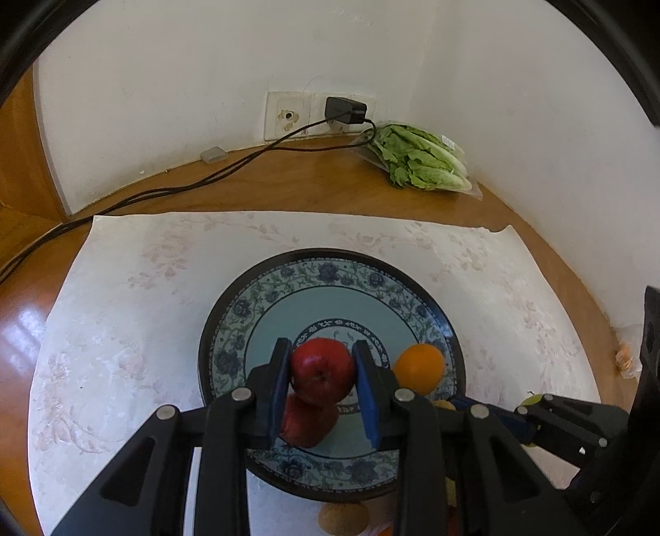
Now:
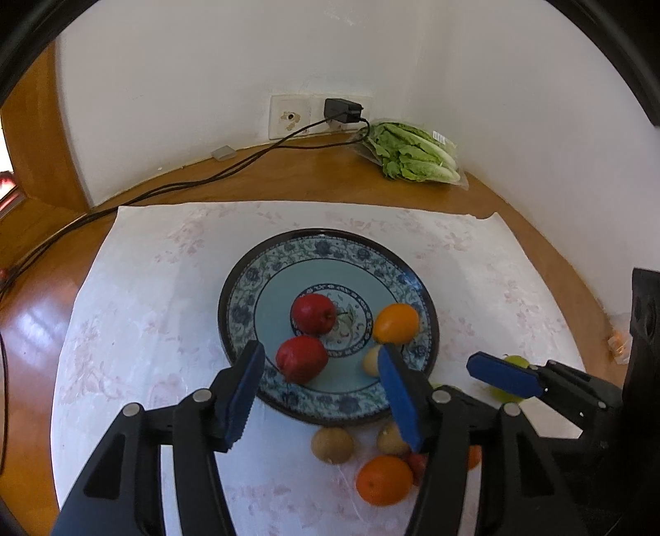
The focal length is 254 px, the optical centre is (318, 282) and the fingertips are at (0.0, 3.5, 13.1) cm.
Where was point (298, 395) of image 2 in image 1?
[301, 464]
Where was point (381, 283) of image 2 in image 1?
[397, 316]
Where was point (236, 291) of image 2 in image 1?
[221, 331]
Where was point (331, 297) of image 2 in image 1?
[340, 337]
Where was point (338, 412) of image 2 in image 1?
[350, 482]
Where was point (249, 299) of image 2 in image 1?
[237, 341]
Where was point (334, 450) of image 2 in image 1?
[349, 527]
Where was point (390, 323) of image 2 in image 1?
[414, 370]
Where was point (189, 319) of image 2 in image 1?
[167, 362]
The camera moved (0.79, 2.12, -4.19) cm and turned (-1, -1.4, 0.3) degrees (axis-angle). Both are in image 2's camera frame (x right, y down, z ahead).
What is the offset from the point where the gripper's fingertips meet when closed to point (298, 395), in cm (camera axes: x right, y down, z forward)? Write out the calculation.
Same point in image 1: (301, 464)
Lens distortion: too large to triangulate
Depth ≈ 15.5 cm
Right of the camera ≈ -1.4 cm
Down from the camera ≈ 7.4 cm
Offset = (right, down, depth) − fingertips = (-1.4, 7.4, 15.5) − (0.0, 3.5, 13.1) = (-1.4, 3.9, 2.4) cm
Is that point where the fingertips would close? no
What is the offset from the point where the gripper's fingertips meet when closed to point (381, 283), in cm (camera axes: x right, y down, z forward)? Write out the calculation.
Same point in image 1: (397, 316)
Lens distortion: small
With the camera's turn undone = (397, 316) rotated by (1, 1.4, -0.3) degrees = (404, 311)
Parallax in y = 311 − 283 = 28 px
Pixels from centre = 311 − 282 = 29 px
Depth = (focal length × move down − pixels from centre × move ahead) ÷ parallax = (254 × 2.12 − 29 × (-4.19)) ÷ 28 = (538.48 − (-121.51)) ÷ 28 = 659.99 ÷ 28 = 23.6 cm
Right of the camera = (x − centre x) × depth ÷ focal length = (381 − 318) × 23.6 ÷ 254 = 5.9 cm
Down from the camera = (y − centre y) × depth ÷ focal length = (283 − 282) × 23.6 ÷ 254 = 0.1 cm
Offset = (right, down, depth) − fingertips = (5.9, 0.1, 23.6) − (0.0, 3.5, 13.1) = (5.9, -3.4, 10.5) cm
Is that point where the fingertips would close? no
